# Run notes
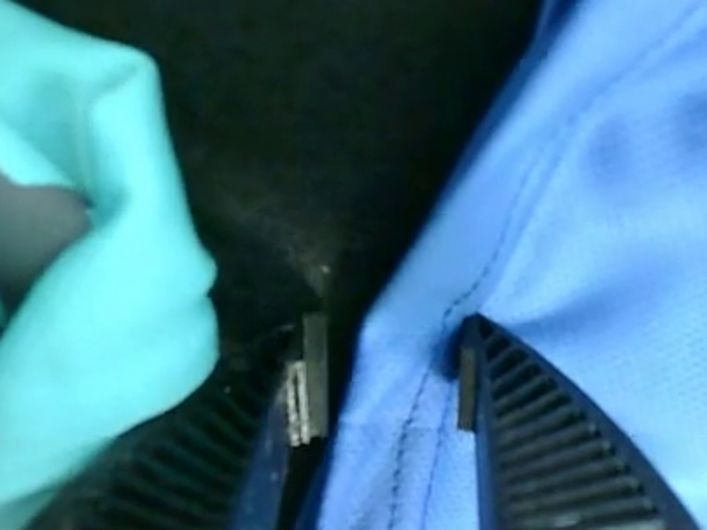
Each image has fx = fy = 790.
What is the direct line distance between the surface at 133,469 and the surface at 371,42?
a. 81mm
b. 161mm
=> a
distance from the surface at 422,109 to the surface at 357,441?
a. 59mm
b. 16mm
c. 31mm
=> a
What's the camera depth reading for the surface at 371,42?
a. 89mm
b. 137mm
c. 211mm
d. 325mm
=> b
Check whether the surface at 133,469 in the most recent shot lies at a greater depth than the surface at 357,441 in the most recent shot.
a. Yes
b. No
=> b
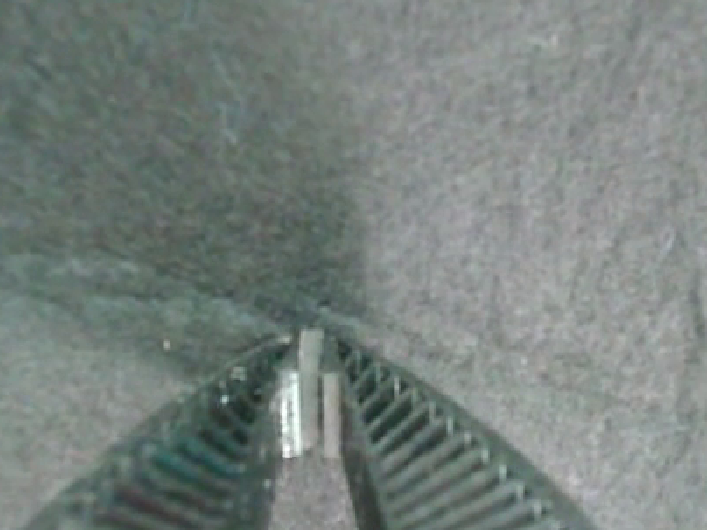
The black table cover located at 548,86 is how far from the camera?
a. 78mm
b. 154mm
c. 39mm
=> b
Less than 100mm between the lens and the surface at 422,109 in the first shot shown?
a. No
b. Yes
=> a
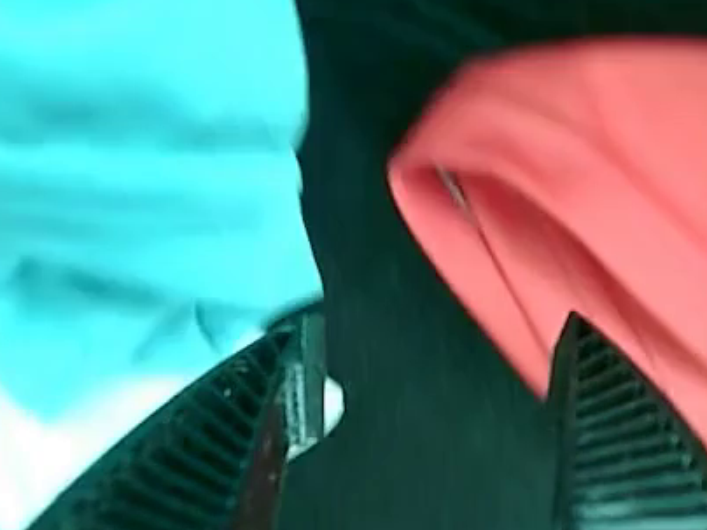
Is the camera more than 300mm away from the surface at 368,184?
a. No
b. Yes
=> a
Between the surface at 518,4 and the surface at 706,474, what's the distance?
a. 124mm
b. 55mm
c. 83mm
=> a
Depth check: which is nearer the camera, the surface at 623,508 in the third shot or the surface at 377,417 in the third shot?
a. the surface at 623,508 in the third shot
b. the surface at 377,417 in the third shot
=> a
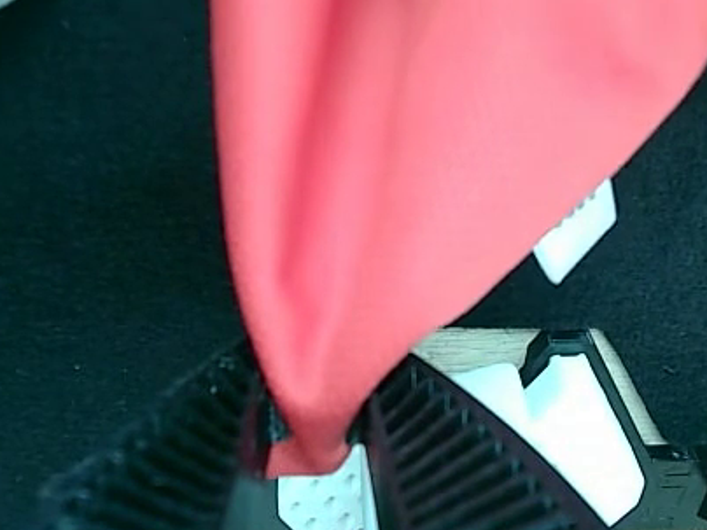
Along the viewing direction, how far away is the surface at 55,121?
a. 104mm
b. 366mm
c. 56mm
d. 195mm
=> d
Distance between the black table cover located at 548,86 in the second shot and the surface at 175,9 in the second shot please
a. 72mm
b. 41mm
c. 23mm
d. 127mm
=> a
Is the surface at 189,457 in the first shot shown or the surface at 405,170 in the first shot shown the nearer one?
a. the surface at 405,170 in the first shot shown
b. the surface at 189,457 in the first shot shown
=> b
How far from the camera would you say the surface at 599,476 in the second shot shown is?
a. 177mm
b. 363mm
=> a
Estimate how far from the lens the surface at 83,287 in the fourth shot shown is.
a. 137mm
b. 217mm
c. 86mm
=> b
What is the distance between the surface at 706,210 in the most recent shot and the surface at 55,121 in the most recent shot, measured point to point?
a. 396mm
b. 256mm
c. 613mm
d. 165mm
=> d
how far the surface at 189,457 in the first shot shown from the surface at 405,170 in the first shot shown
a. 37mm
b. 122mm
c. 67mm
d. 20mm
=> c
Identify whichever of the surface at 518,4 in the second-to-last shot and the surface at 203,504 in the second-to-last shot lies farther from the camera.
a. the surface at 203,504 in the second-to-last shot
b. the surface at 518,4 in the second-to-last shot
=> b
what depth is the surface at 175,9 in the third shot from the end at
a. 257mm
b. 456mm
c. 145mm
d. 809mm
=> c
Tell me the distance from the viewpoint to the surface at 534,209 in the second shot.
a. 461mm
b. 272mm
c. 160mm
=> c
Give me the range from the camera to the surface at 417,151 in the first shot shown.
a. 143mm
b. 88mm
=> a
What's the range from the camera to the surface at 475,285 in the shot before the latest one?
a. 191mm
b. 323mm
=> a
